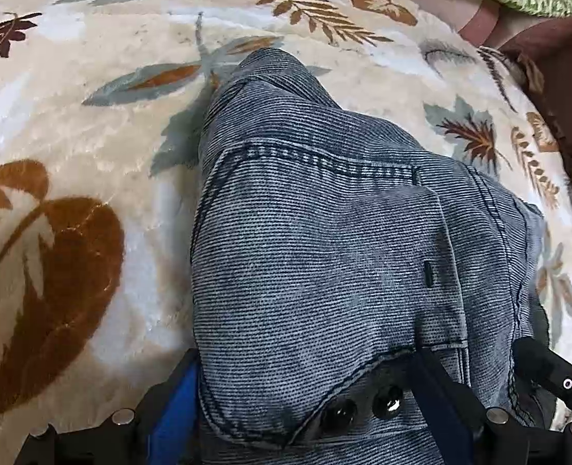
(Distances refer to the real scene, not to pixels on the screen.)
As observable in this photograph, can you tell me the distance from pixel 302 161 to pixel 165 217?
6.6cm

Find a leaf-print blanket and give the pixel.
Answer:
(26,133)

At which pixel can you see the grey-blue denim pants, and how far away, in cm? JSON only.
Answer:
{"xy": [329, 276], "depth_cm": 10.5}

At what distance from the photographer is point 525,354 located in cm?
12.0

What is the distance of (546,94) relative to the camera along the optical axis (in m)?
0.497

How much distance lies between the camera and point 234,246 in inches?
3.99

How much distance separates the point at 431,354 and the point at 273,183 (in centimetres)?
8.3

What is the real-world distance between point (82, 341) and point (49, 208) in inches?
2.47

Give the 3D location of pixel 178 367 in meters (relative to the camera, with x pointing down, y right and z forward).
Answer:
(0.043, -0.036, 0.093)

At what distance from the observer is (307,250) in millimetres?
106

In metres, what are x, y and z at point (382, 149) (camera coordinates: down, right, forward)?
(-0.039, 0.043, 0.136)

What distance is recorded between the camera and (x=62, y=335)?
0.315 ft

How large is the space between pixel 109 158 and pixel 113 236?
0.043 metres

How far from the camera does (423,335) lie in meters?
0.108

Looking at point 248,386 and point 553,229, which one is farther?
point 553,229

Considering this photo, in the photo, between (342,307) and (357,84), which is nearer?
(342,307)

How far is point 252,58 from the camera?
13.6cm

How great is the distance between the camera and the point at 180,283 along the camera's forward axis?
125 mm

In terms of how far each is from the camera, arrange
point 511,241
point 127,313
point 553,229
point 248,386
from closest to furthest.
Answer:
point 248,386
point 127,313
point 511,241
point 553,229
